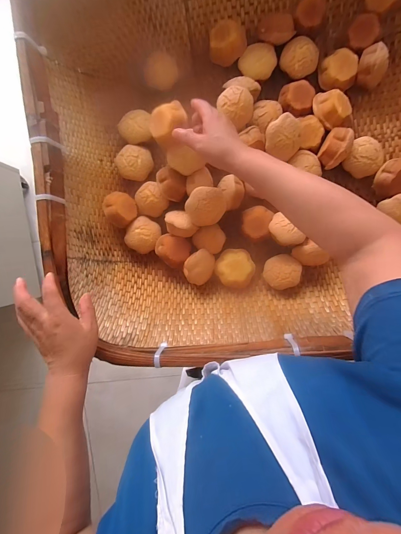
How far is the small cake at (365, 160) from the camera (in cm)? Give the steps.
Endpoints: (375, 139), (354, 177)
True size ≈ 8.8 cm
Size in the image = √((375 − 354)² + (177 − 139)²) = 43 px
Focal length ≈ 260 px
Distance from the camera = focal length × true size ÷ size in the image = 260 × 8.8 ÷ 43 = 53.2 cm
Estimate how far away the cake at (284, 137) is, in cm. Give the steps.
Endpoints: (286, 112), (286, 162)
True size ≈ 9.4 cm
Size in the image = 162 − 112 = 50 px
Distance from the camera = focal length × true size ÷ size in the image = 260 × 9.4 ÷ 50 = 48.9 cm
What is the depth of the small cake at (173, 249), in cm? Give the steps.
Endpoints: (158, 239), (188, 258)
True size ≈ 7.4 cm
Size in the image = √((188 − 158)² + (258 − 239)²) = 36 px
Distance from the camera = focal length × true size ÷ size in the image = 260 × 7.4 ÷ 36 = 53.4 cm
